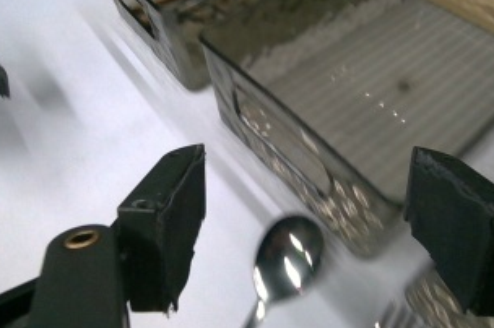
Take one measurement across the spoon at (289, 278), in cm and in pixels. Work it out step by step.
True size: about 3.2 cm
Opposite edges: (254, 272), (312, 282)
Size in pixels = sqrt((312 - 254)^2 + (282 - 272)^2) = 59 px
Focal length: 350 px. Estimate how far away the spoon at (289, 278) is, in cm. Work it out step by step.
Distance from the camera = focal length * true size / size in pixels = 350 * 3.2 / 59 = 19.0 cm
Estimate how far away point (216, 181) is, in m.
0.239
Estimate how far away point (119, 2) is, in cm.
31.9
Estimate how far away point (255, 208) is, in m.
0.225
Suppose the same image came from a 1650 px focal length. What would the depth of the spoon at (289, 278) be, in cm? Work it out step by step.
Distance from the camera = focal length * true size / size in pixels = 1650 * 3.2 / 59 = 89.5 cm
